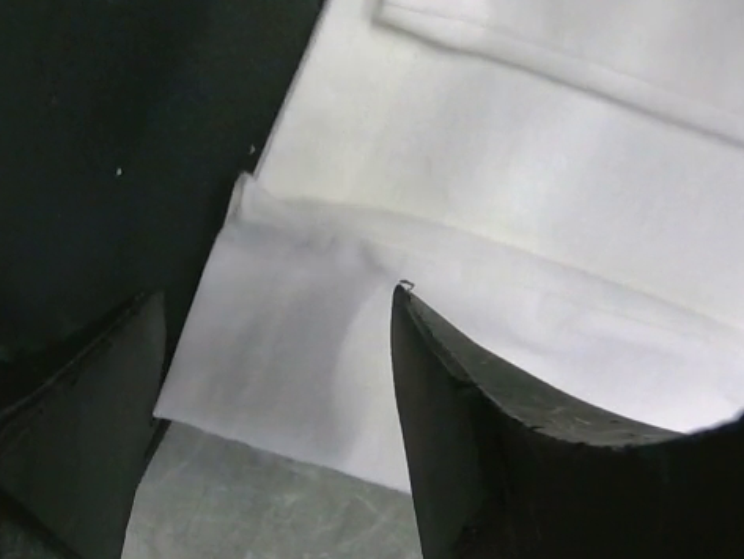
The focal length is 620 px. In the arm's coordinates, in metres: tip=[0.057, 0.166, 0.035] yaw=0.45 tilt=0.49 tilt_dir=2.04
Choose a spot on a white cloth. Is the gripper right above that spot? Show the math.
White cloth: at (596, 238)
Going straight down, the gripper lands at: (280, 254)
Gap right in the image ≈ 0.090 m
Gap up in the image ≈ 0.005 m
Image right, in the arm's axes = (cos(yaw), sin(yaw)) = (cos(0.45), sin(0.45)) = (0.900, 0.435)
Image up, in the arm's axes = (-sin(yaw), cos(yaw)) = (-0.435, 0.900)
Move = gap right × image right + gap up × image up = 0.090 × (0.900, 0.435) + 0.005 × (-0.435, 0.900) = (0.079, 0.044) m
New position = tip + move = (0.057, 0.166) + (0.079, 0.044) = (0.136, 0.210) m
Distance to move = √(0.079² + 0.044²) = 0.090 m
Lined up (within 0.02 m)? 0.090 ≥ 0.02, so no
